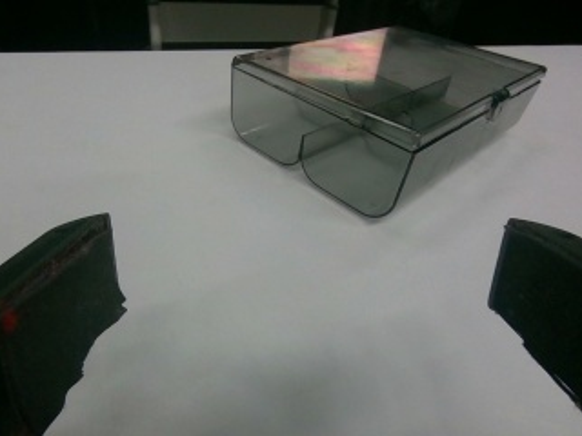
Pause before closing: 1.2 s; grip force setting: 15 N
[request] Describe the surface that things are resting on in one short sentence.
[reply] Things are resting on a smooth, plain white surface.
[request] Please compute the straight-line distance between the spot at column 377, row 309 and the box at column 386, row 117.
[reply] 8.5 cm
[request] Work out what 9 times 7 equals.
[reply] 63
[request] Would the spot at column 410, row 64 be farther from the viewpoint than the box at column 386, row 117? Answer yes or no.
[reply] yes
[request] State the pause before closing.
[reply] The pause before closing is 1.2 s.
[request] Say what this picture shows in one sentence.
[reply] A transparent grey plastic box with a divider inside and a closed lid sits on a white surface, with two dark gripper fingers at the left and right edges.
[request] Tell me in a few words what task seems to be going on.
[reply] Approaching a clear plastic box, perhaps to grasp it
